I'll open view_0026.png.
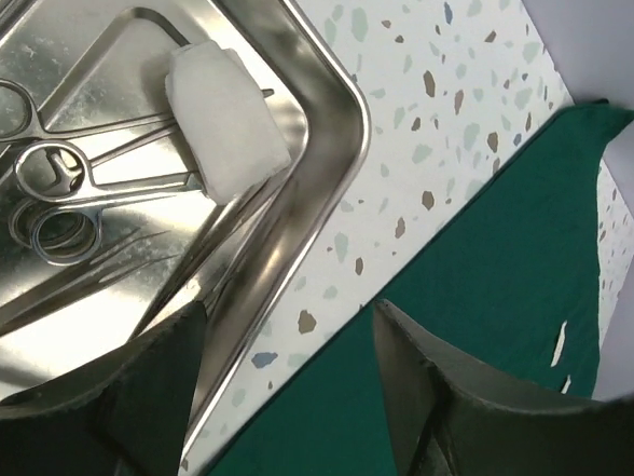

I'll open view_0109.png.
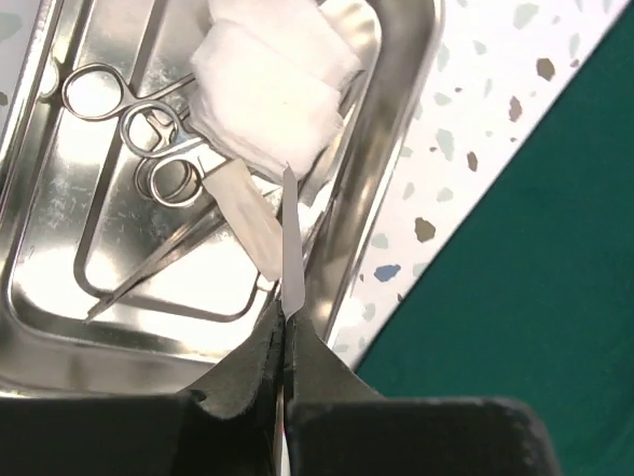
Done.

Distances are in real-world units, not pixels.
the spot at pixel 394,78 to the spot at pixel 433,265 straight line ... 4.9in.
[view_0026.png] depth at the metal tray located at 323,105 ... 9.4in.
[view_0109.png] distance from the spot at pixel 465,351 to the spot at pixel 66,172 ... 11.1in.
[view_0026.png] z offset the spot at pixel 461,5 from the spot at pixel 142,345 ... 9.0in.
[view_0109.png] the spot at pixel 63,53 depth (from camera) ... 7.2in.
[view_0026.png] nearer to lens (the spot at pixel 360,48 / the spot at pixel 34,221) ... The spot at pixel 34,221.
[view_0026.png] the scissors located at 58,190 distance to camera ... 7.1in.
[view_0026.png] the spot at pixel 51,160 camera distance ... 6.9in.
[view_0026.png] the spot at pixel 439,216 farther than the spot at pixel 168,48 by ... 6.7in.
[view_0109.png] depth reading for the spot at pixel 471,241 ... 11.7in.
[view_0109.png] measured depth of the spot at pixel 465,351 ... 12.4in.
